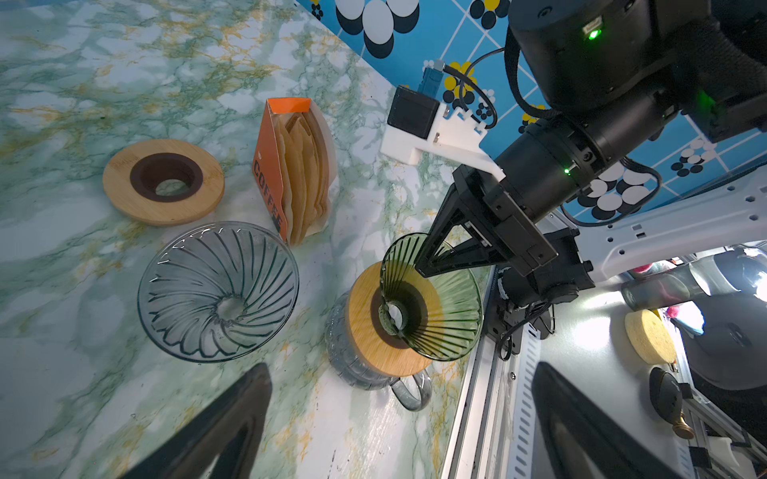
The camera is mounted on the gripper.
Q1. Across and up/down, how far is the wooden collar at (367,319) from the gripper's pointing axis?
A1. 2.6 centimeters to the left / 8.9 centimeters down

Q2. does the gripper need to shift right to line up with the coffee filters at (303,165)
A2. No

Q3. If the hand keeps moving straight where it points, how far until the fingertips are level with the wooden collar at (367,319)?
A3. Approximately 11.3 centimeters

